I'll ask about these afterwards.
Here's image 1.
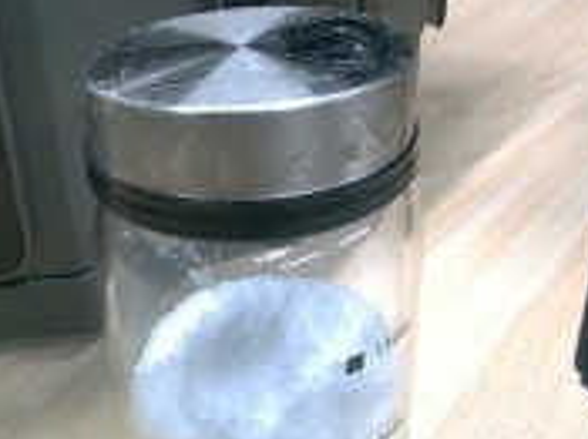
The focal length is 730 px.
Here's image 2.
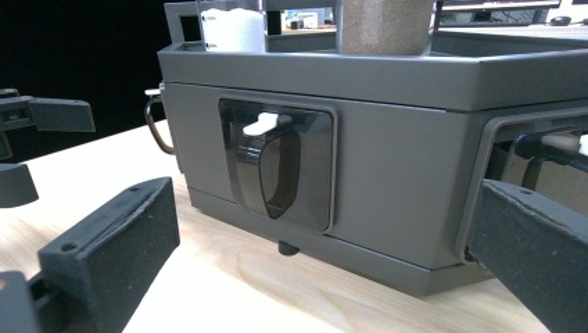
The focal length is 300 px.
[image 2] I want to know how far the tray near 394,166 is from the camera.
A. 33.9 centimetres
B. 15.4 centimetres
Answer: B
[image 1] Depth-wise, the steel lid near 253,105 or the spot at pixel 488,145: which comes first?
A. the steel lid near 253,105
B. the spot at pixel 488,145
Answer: A
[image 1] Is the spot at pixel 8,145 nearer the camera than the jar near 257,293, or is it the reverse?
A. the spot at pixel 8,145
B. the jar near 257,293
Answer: B
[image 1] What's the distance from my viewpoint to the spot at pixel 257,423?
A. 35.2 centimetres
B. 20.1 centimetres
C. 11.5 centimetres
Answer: C
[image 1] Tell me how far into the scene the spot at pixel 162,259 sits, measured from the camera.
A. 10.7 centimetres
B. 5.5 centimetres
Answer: A
